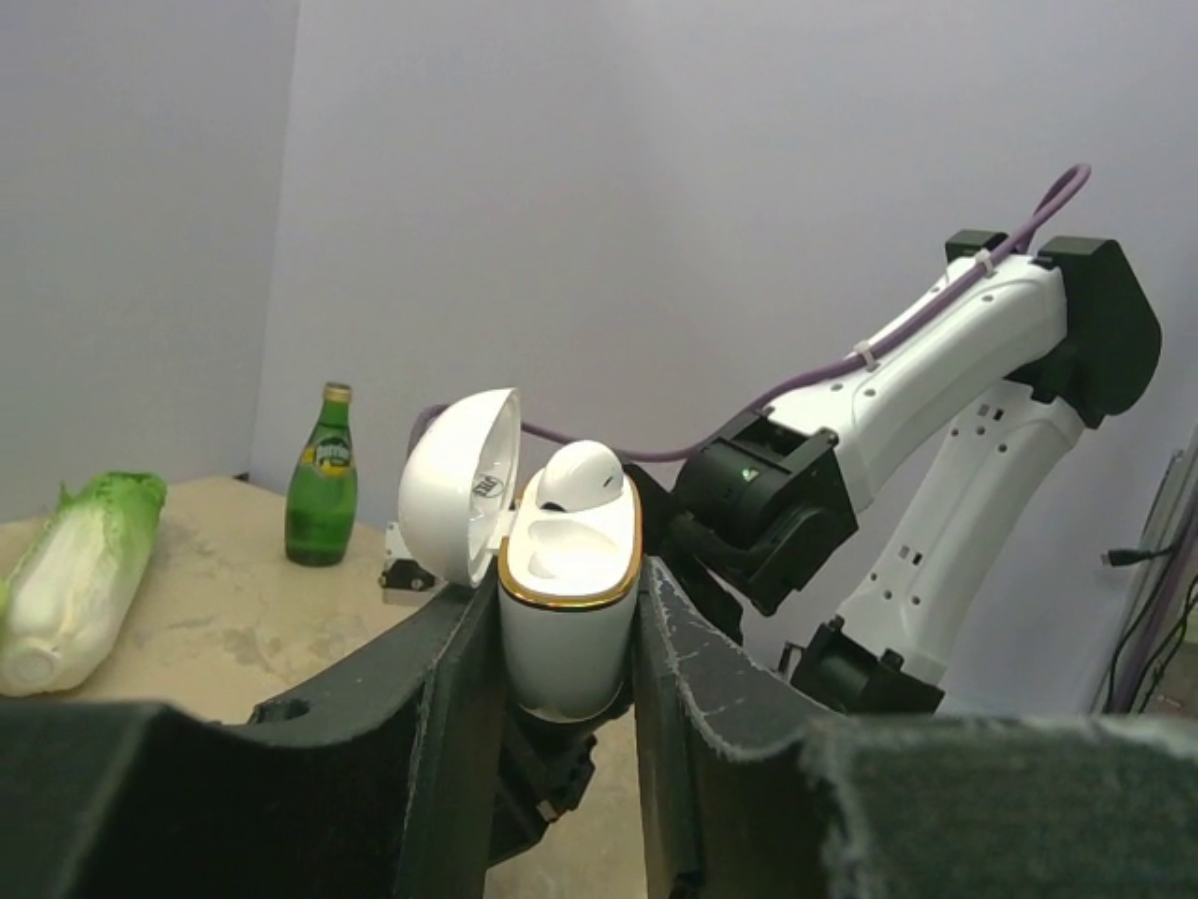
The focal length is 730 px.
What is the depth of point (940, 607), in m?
0.453
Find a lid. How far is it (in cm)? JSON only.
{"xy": [459, 491], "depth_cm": 11.0}
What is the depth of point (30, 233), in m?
0.645
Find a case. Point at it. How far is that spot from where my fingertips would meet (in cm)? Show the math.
Where the fingertips would meet: at (570, 576), depth ≈ 14.8 cm
Case: at (564, 639), depth ≈ 10.9 cm
Forward = object depth - fingertip depth = 10.9 - 14.8 = -3.9 cm
Right of the fingertips ≈ 0.1 cm
Down from the fingertips ≈ 0.3 cm
Total distance = √(forward² + right² + down²) = √((-3.9)² + 0.1² + 0.3²) = 3.9 cm
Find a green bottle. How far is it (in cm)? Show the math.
Pixel: (322, 478)
Opposite edges: (321, 407), (321, 566)
Size in the image = 566 - 407 = 159 px
Actual size ≈ 16.4 cm
Depth = focal length · actual size / size in the image = 730 · 16.4 / 159 = 75.3 cm
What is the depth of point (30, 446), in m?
0.693
